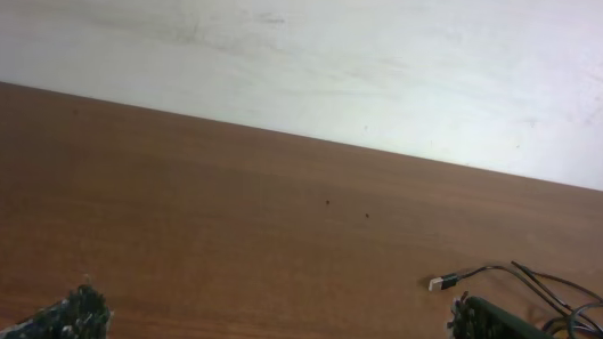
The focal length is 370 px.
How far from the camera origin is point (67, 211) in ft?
1.157

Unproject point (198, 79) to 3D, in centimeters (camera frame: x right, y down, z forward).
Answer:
(-16.4, -14.3, 59.0)

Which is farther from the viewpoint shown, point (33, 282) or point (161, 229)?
point (161, 229)

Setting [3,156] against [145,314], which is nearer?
[145,314]

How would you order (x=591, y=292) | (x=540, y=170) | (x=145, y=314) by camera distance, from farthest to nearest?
(x=540, y=170) → (x=591, y=292) → (x=145, y=314)

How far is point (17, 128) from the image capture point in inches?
18.52

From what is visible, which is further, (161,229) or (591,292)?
(591,292)

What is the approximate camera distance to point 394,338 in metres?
0.302

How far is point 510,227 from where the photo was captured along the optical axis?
500 millimetres

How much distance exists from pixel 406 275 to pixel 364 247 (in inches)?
2.06

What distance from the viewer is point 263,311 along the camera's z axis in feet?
0.979

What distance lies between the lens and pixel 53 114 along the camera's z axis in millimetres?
521

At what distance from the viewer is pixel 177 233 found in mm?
359

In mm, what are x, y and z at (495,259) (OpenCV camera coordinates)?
(223, 104, 429)

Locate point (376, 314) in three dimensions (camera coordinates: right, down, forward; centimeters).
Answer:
(6.5, 12.6, 32.0)

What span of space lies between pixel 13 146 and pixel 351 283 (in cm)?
42.6

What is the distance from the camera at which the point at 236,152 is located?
1.745ft

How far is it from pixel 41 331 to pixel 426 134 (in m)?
0.630

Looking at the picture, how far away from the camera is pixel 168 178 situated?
1.437ft

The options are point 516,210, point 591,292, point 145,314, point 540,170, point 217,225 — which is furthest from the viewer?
point 540,170

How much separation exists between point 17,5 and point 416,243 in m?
0.653

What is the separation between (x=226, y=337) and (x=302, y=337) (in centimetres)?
5.9

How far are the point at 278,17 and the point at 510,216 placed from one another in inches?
17.28
